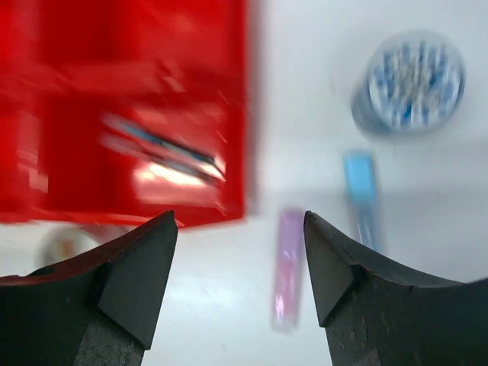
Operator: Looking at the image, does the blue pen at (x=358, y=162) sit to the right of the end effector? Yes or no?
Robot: yes
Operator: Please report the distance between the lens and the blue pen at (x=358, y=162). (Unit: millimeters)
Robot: approximately 261 mm
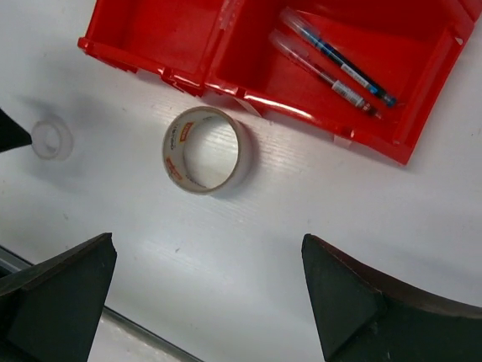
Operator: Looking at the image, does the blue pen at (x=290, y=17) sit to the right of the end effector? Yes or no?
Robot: yes
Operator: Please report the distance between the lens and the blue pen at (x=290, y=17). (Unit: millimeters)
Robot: approximately 320 mm
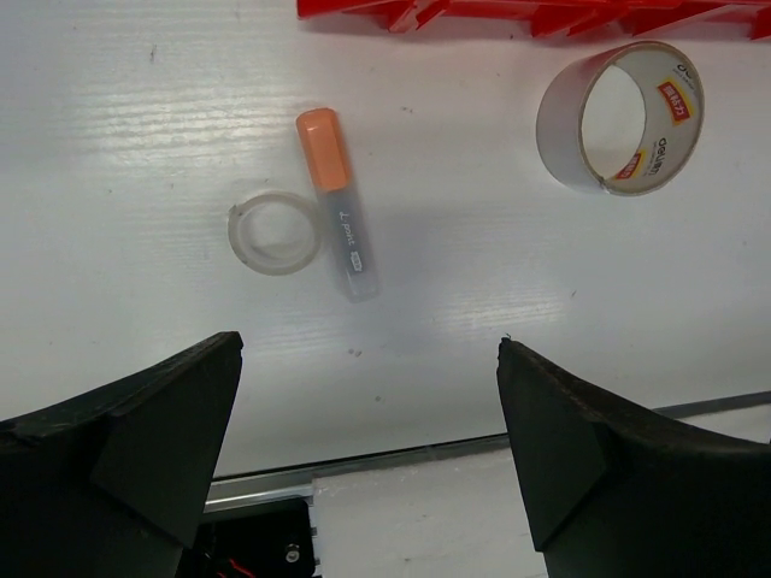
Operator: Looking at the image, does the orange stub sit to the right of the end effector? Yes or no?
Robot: no
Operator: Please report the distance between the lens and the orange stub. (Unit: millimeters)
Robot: approximately 265 mm
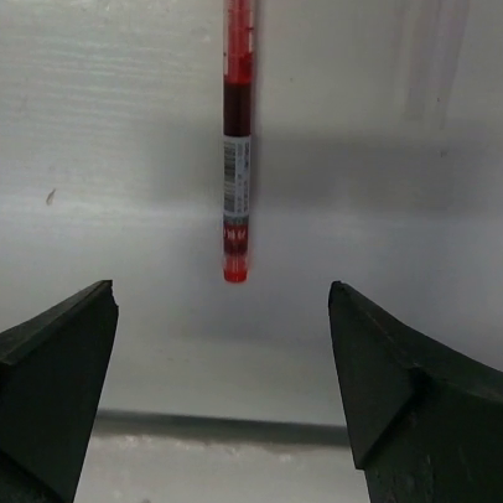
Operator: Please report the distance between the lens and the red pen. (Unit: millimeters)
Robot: approximately 152 mm
